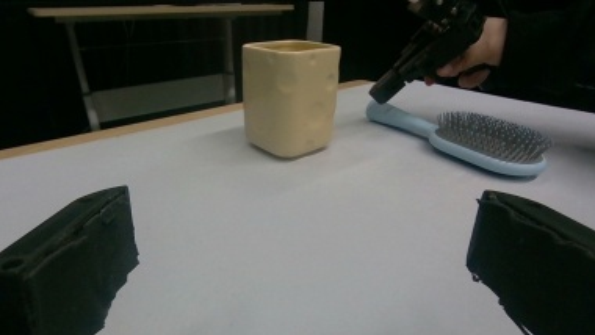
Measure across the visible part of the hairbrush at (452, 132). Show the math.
Actual span: about 21.3 cm
Opposite edges: (366, 108), (544, 159)
Apparent span = sqrt((544 - 366)^2 + (159 - 108)^2) = 185 px
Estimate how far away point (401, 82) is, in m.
0.422
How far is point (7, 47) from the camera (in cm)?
137.7
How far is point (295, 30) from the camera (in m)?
1.843
